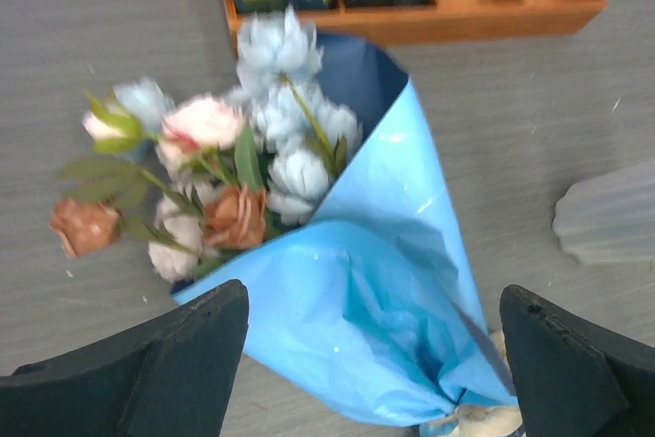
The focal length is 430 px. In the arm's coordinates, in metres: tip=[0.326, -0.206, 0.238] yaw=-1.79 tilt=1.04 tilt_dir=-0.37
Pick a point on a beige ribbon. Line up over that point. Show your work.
Beige ribbon: pixel (486, 424)
Going straight down, the gripper lands at: (320, 299)
Error right in the picture ≈ 0.112 m
Error up in the picture ≈ -0.083 m
Picture right, in the arm's axes = (cos(yaw), sin(yaw)) = (cos(-1.79), sin(-1.79)) = (-0.217, -0.976)
Picture up, in the arm's axes = (-sin(yaw), cos(yaw)) = (0.976, -0.217)
Move = error right × picture right + error up × picture up = 0.112 × (-0.217, -0.976) + (-0.083) × (0.976, -0.217) = (-0.105, -0.091) m
New position = tip + move = (0.326, -0.206) + (-0.105, -0.091) = (0.221, -0.297) m
Distance to move = √((-0.105)² + (-0.091)²) = 0.139 m
Lined up before the move (within 0.02 m)? 0.139 ≥ 0.02, so no
